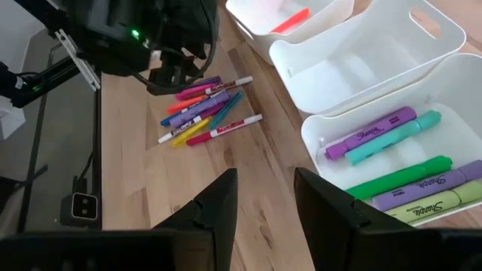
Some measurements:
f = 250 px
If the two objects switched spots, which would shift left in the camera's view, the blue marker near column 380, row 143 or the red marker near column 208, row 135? the blue marker
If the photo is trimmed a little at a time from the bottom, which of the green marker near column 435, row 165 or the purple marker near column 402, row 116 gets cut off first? the green marker
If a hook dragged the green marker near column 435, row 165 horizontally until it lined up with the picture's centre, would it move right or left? left
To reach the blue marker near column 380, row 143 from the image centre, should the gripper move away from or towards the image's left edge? away from
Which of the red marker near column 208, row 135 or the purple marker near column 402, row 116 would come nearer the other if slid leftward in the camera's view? the purple marker
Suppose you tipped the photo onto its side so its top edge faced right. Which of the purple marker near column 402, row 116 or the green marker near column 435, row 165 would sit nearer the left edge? the green marker
